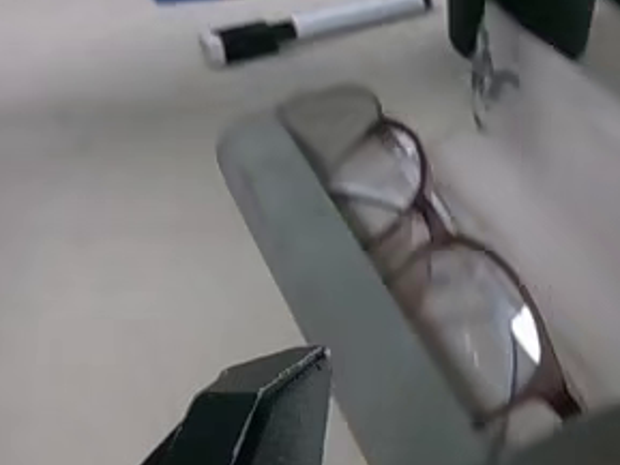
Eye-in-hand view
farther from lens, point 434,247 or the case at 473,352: point 434,247
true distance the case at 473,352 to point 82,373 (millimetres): 100
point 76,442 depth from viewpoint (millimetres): 207
